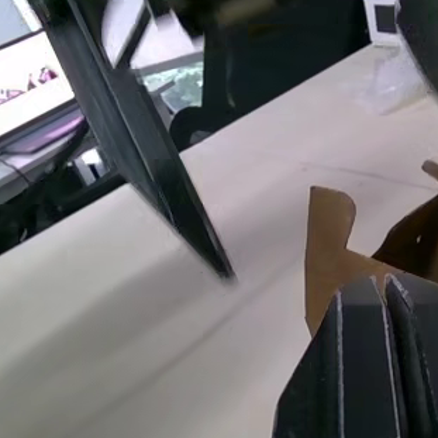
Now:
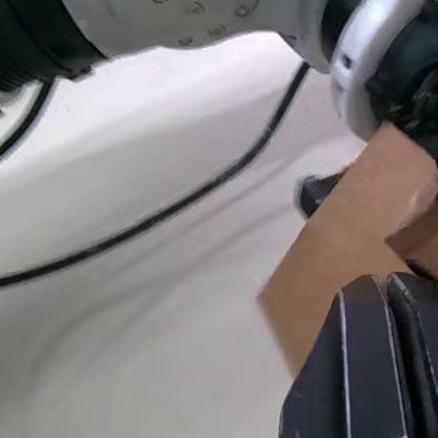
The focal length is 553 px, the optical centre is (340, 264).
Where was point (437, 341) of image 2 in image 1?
on the gripper
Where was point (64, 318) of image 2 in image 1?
out of view
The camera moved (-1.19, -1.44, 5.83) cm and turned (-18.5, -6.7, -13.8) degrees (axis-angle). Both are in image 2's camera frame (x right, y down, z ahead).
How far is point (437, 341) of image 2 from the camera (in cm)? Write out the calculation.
In image 1: it moves with the camera, so can't triangulate
Estimated depth ≈ 7.1 cm
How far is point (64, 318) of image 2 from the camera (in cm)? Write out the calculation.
In image 1: out of view, so can't triangulate
Estimated depth ≈ 24.6 cm
